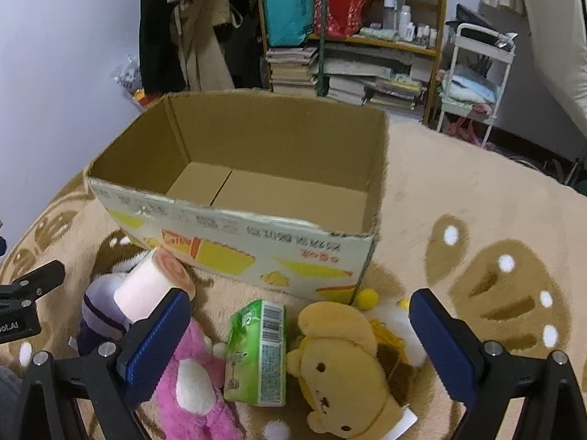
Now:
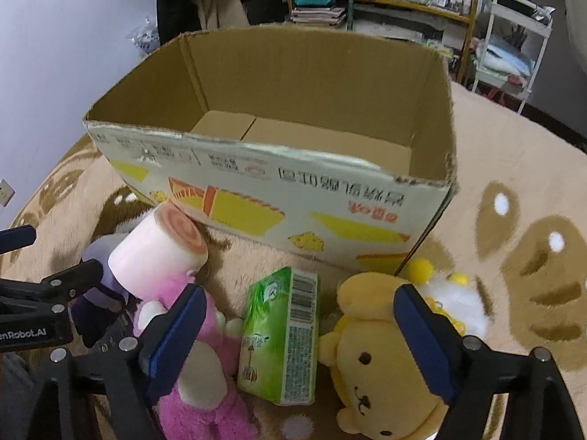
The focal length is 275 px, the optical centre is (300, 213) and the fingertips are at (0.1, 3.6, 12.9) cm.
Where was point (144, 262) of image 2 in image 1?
[144, 299]
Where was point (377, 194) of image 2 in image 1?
[319, 244]
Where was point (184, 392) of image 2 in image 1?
[181, 399]
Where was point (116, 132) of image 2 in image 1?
[118, 192]
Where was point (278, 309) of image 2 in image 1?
[253, 332]
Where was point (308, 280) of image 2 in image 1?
[275, 309]
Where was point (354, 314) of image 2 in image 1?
[311, 334]
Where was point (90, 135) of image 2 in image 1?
[92, 187]
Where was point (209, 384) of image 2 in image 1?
[201, 394]
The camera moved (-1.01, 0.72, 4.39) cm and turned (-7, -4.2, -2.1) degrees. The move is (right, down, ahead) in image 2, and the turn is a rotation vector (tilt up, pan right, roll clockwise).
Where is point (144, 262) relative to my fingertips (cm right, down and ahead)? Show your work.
In image 1: (144, 299)
Lens distortion: too large to triangulate
Depth ≈ 14.6 cm
Right of the camera ≈ -9.4 cm
Down from the camera ≈ 3.0 cm
Offset = (right, down, depth) − fingertips = (-9.4, 3.0, 14.6) − (0.1, 3.6, 12.9) = (-9.5, -0.6, 1.7) cm
Between the fingers? no
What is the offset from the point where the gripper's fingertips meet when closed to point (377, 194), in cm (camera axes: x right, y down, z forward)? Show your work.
In image 1: (319, 244)
Lens distortion: small
Corrected for the turn = (319, 244) rotated by (7, 4.2, 2.1) degrees = (339, 211)
Shift in x = 339 − 377 = -38 px
Pixels from centre = 339 − 300 = 39 px
Depth = (focal length × move right − pixels from centre × move ahead) / shift = (275 × (-1.01) − 39 × 4.39) / (-38) = (-277.75 − 171.21) / (-38) = -448.96 / (-38) = 11.8 cm
Right of the camera = (x − centre x) × depth / focal length = (377 − 300) × 11.8 / 275 = 3.3 cm
Down from the camera = (y − centre y) × depth / focal length = (194 − 213) × 11.8 / 275 = -0.8 cm
Offset = (right, down, depth) − fingertips = (3.3, -0.8, 11.8) − (0.1, 3.6, 12.9) = (3.2, -4.4, -1.1) cm
Between the fingers? no
